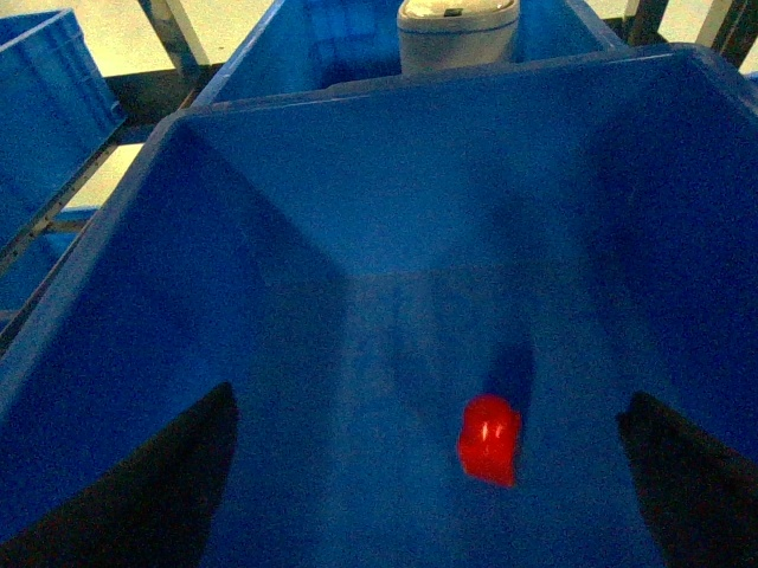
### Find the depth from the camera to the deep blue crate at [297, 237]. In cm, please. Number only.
40.1

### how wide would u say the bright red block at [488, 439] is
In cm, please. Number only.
3.3

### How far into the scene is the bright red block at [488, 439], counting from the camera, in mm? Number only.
270

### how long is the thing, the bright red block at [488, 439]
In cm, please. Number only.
5.4

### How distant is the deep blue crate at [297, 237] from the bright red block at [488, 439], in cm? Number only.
22.8

